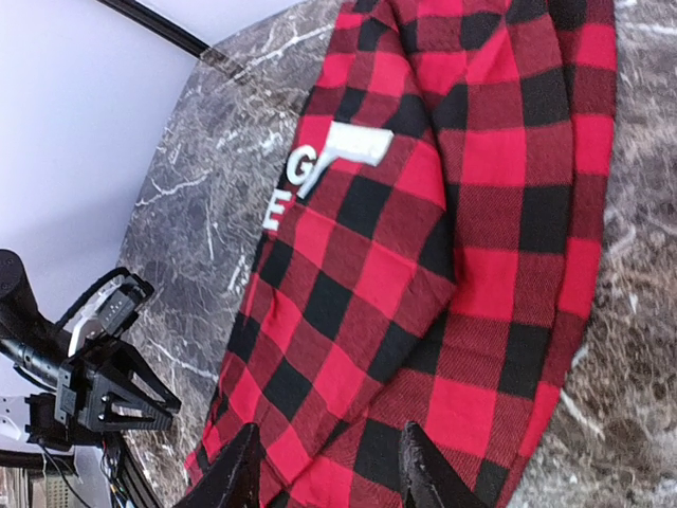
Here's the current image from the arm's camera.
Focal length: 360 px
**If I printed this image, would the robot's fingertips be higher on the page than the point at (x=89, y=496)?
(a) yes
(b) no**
a

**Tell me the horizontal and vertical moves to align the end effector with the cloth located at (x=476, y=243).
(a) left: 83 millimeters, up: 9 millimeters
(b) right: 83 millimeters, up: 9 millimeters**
b

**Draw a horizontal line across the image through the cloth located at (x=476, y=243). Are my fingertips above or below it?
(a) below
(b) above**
a

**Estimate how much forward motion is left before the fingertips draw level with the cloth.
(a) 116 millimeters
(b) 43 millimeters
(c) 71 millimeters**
a

